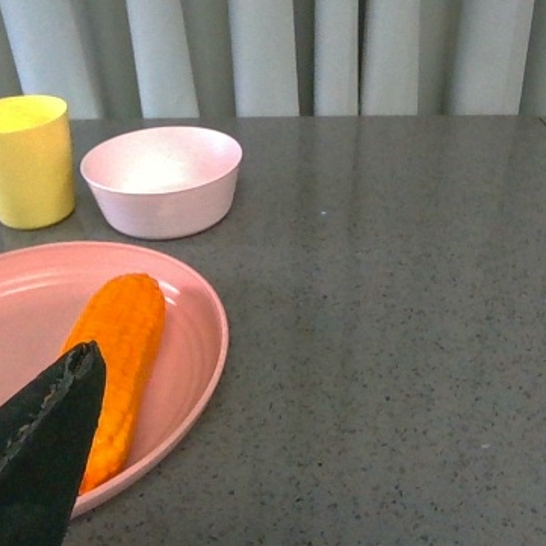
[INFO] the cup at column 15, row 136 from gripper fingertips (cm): 36.4
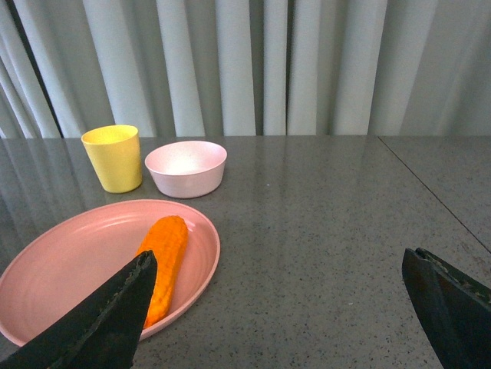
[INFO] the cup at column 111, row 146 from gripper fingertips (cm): 36.4
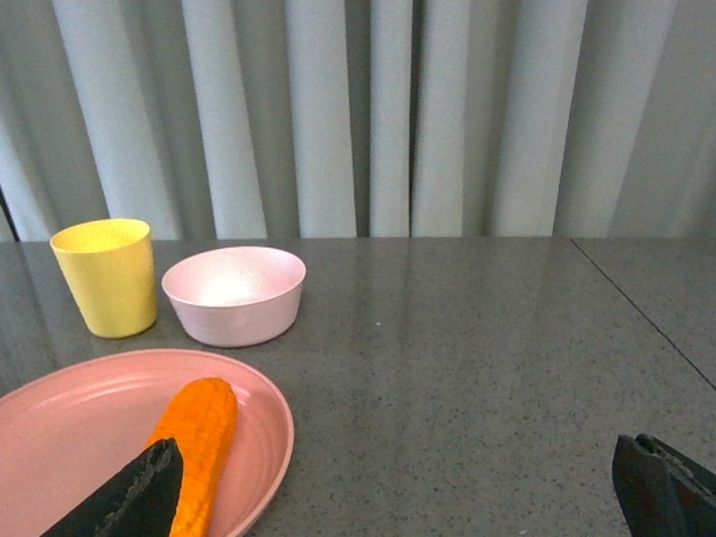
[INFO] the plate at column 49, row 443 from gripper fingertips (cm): 30.3
